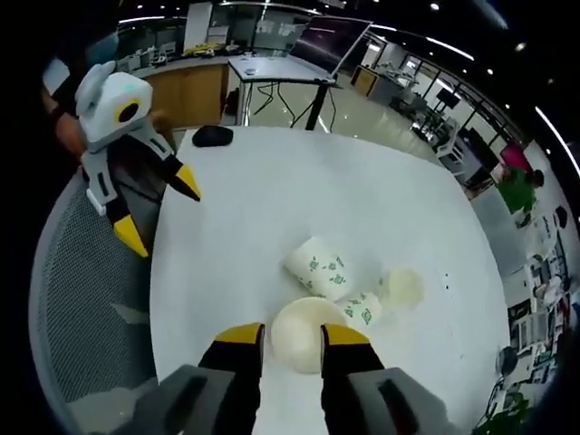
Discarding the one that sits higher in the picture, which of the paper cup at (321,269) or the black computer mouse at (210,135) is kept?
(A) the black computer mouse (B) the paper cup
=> B
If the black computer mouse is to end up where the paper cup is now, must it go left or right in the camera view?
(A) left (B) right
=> B
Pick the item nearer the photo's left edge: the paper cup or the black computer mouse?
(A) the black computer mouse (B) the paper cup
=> A
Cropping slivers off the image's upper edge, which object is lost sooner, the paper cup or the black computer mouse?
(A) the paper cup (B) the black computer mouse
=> B
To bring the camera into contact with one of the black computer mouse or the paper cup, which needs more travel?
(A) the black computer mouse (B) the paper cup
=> A
